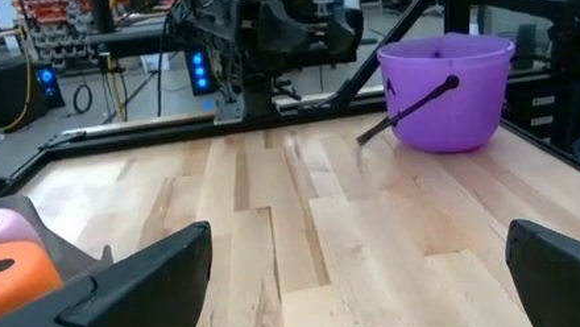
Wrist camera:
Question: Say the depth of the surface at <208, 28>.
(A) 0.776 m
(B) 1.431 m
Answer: A

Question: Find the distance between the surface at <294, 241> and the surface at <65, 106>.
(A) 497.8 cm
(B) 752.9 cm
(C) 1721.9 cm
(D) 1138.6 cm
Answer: A

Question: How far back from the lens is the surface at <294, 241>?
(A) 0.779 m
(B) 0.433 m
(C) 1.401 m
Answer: B

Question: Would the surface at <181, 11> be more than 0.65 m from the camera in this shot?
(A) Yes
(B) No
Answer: A

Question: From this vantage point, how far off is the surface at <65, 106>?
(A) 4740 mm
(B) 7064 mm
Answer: A

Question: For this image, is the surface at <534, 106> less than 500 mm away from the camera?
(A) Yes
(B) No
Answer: B

